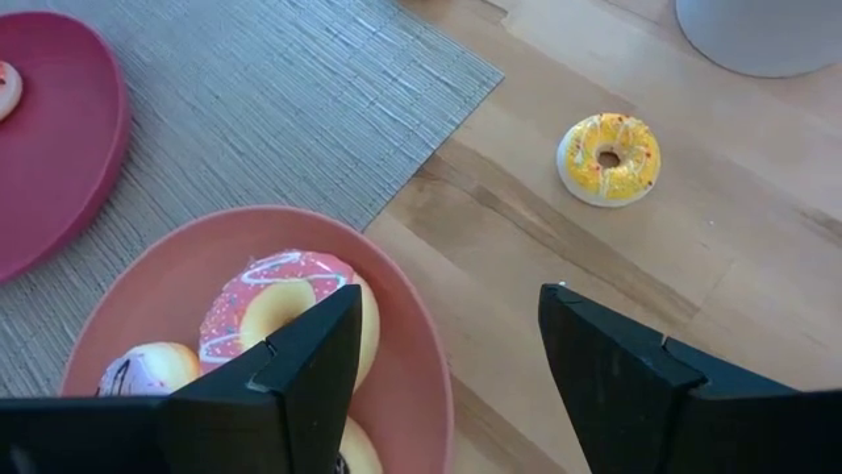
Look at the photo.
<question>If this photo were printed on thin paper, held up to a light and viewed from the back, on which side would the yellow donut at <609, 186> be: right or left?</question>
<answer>Left</answer>
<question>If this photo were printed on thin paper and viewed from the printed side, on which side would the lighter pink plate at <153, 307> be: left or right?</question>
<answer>Left</answer>
